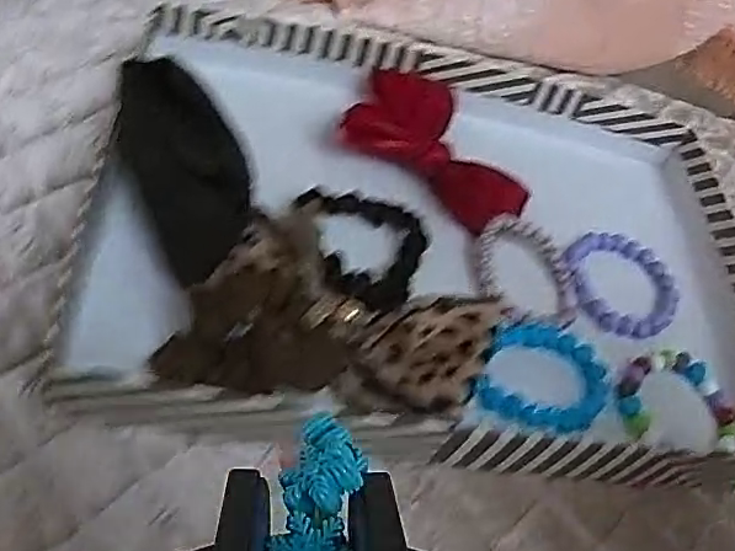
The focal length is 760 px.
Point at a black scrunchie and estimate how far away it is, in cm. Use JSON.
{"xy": [179, 148], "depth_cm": 30.3}
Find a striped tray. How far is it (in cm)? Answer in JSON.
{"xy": [104, 282], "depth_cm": 30.9}
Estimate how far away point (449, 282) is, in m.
0.348
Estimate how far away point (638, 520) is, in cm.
29.7
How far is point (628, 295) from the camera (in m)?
0.369
